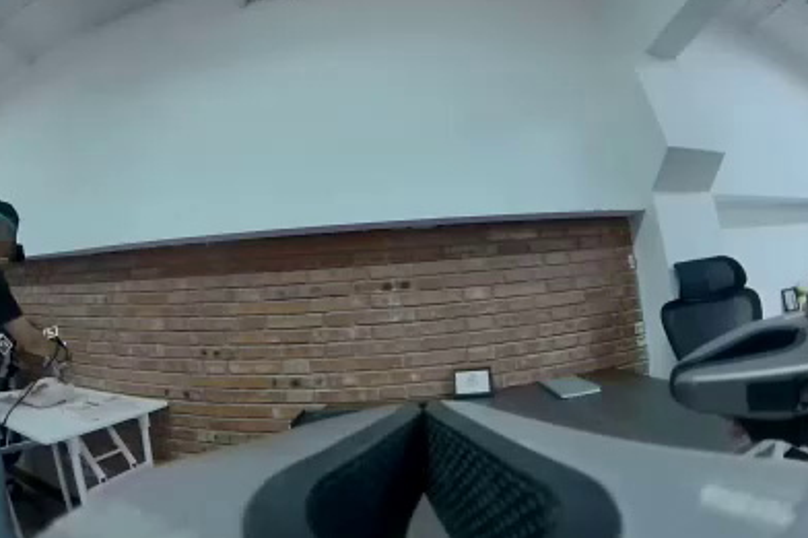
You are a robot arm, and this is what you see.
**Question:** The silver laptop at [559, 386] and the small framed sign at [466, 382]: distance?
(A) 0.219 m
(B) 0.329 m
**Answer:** (B)

